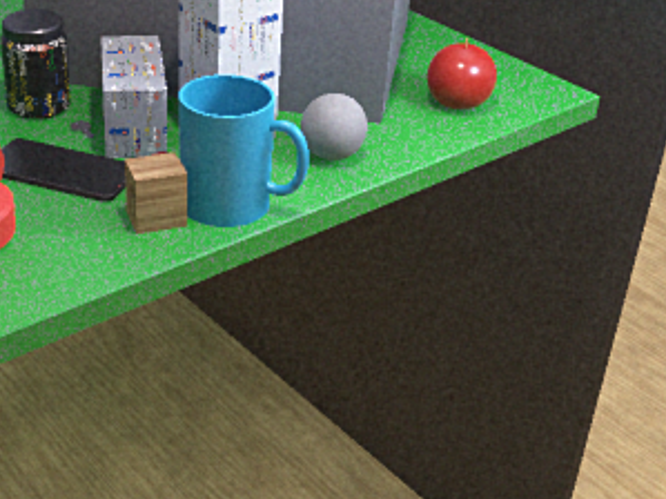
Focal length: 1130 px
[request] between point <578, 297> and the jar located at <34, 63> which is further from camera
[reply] point <578, 297>
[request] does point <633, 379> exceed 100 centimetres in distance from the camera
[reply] yes
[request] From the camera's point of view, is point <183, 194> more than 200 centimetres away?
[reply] no
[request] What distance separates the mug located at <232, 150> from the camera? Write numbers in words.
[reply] ninety-eight centimetres
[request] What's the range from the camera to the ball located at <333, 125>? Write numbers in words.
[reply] one hundred ten centimetres
